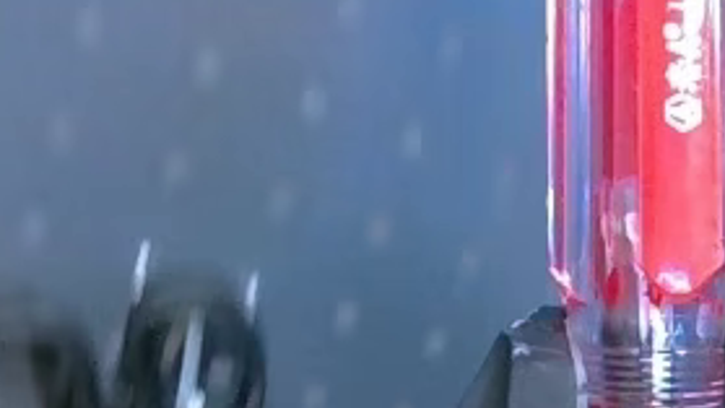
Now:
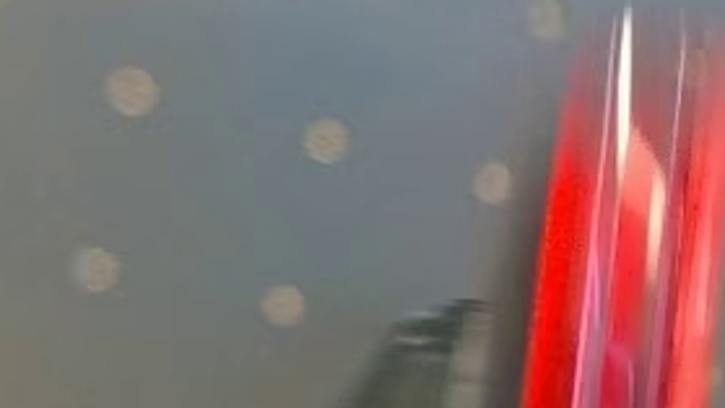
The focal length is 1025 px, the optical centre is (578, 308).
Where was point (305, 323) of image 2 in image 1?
hidden
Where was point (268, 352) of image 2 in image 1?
hidden
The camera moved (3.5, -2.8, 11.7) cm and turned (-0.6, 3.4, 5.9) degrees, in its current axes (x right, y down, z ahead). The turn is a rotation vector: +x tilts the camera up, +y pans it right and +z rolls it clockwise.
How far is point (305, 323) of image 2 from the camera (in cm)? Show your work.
In image 1: hidden, so can't triangulate
Estimated depth ≈ 14.6 cm
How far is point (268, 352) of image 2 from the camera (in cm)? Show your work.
In image 1: hidden, so can't triangulate
Estimated depth ≈ 14.6 cm
